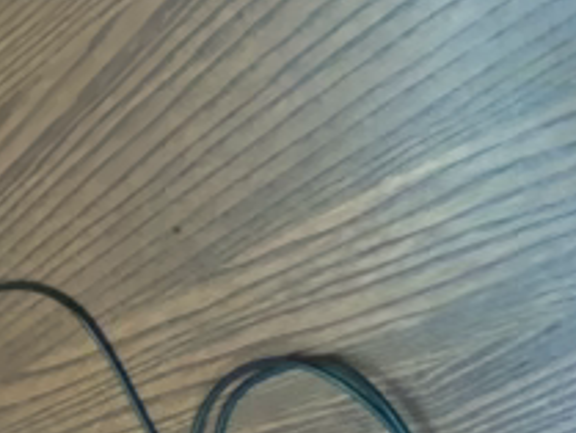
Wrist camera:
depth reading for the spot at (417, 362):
37.1cm
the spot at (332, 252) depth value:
37.4cm
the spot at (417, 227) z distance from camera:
35.7cm
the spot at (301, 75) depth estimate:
35.9cm
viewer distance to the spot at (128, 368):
43.1cm
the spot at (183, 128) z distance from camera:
38.6cm
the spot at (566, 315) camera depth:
34.4cm
